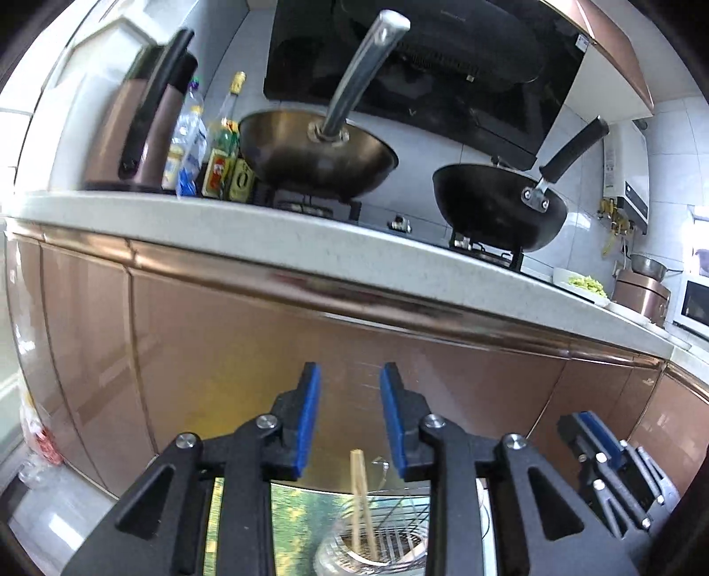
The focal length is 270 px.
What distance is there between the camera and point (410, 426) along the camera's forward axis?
7.5cm

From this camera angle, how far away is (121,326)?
0.244m

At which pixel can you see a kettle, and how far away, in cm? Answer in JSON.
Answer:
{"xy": [151, 129], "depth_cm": 24.8}

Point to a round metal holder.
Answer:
[382,545]

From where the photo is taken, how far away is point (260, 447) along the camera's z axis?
0.216ft

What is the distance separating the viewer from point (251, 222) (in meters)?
0.218

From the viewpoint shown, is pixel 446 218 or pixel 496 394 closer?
pixel 496 394

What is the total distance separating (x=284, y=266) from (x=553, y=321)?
0.994 feet

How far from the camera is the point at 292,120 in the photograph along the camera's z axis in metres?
0.342

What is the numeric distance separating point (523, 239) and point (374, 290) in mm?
414

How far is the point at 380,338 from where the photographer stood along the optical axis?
0.845 ft

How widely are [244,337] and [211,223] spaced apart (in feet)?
0.376

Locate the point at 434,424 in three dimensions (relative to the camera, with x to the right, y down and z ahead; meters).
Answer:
(0.026, 0.039, 0.075)

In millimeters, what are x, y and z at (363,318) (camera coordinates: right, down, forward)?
(11, 19, 251)

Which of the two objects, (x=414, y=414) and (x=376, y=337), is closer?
(x=414, y=414)

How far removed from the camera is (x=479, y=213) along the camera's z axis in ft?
1.536

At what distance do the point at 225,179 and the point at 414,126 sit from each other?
1.888 ft

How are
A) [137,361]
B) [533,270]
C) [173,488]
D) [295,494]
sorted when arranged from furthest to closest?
[533,270] → [295,494] → [137,361] → [173,488]

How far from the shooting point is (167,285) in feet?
0.771
